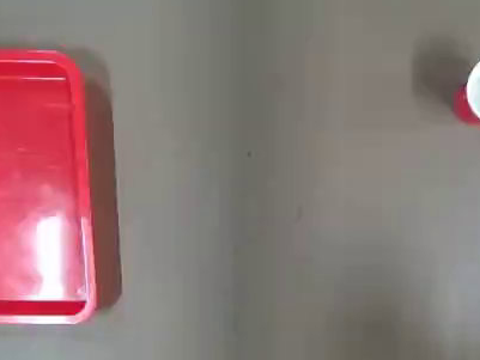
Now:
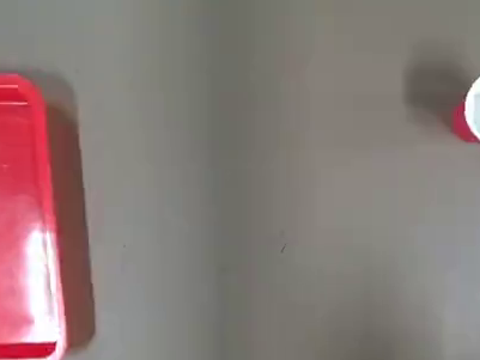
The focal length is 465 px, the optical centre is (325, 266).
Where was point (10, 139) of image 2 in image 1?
[47, 112]
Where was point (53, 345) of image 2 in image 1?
[81, 306]
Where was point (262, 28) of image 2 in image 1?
[282, 14]
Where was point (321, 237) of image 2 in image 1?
[332, 208]
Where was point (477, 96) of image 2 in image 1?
[477, 79]
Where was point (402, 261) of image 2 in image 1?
[407, 232]
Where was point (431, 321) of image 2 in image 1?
[432, 288]
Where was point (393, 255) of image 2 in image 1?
[398, 226]
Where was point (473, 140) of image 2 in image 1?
[473, 119]
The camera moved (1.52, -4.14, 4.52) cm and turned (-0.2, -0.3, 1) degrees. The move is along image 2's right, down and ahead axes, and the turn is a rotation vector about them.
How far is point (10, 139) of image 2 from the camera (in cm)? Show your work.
Same point in image 1: (47, 112)
Lens distortion: small
With the camera's turn undone = (47, 112) rotated by (0.2, 0.3, -1) degrees = (47, 116)
Shift in x = 47 - 10 = 37 px
Pixels from centre = 47 - 325 = -278 px
Depth = (focal length * move right - pixels from centre * move ahead) / shift = (465 * 1.52 - (-278) * 4.52) / 37 = (706.8 - (-1256.56)) / 37 = 1963.36 / 37 = 53.1 cm
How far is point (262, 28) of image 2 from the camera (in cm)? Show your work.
Same point in image 1: (282, 14)
Lens distortion: small
With the camera's turn undone = (282, 14) rotated by (0.2, 0.3, -1) degrees = (280, 13)
Shift in x = 280 - 262 = 18 px
Pixels from centre = 280 - 325 = -45 px
Depth = (focal length * move right - pixels from centre * move ahead) / shift = (465 * 1.52 - (-45) * 4.52) / 18 = (706.8 - (-203.4)) / 18 = 910.2 / 18 = 50.6 cm
